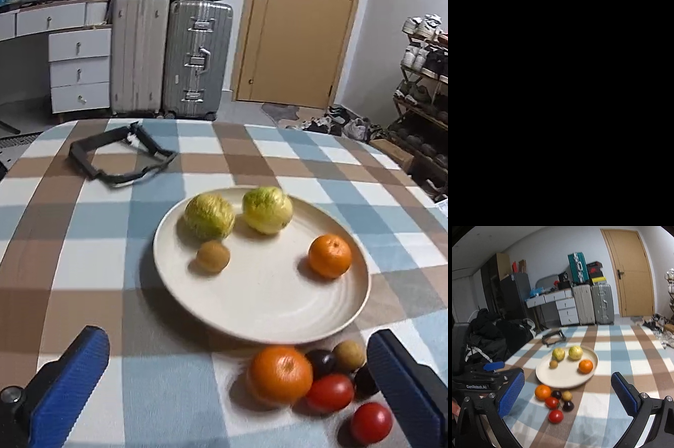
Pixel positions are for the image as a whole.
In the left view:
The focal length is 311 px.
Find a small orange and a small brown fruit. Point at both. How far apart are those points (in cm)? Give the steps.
Small orange: at (329, 256), depth ≈ 27.4 cm
Small brown fruit: at (213, 257), depth ≈ 25.8 cm
Gap in the image plane ≈ 10.4 cm
Depth gap = 27.4 - 25.8 = 1.6 cm
Total distance = √(gap in the image plane² + depth gap²) = √(10.4² + 1.6²) = 10.5 cm
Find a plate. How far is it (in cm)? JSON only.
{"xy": [276, 312], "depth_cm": 25.1}
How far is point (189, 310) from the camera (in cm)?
20.9
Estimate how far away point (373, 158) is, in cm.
57.9
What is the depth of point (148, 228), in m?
0.312
